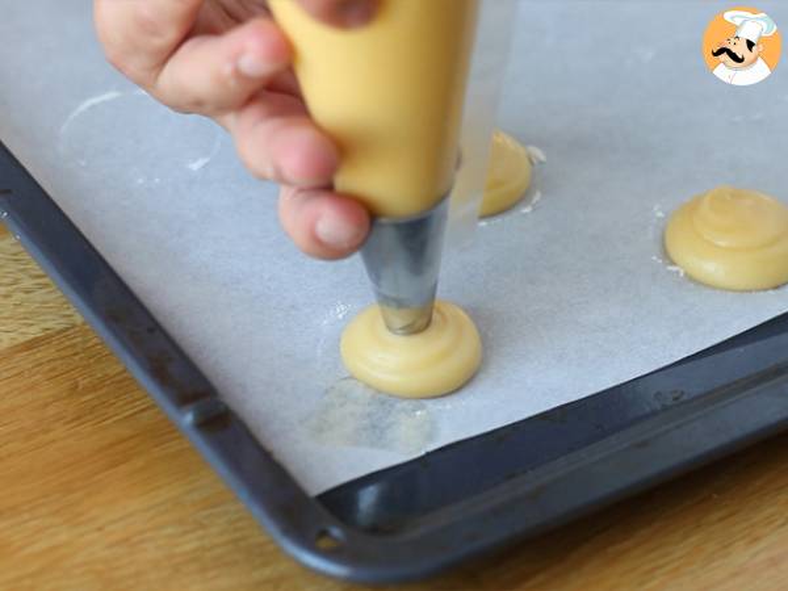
Figure out the length of the small piped dough round located at (413, 353). Give it in m.
Around 0.042 m

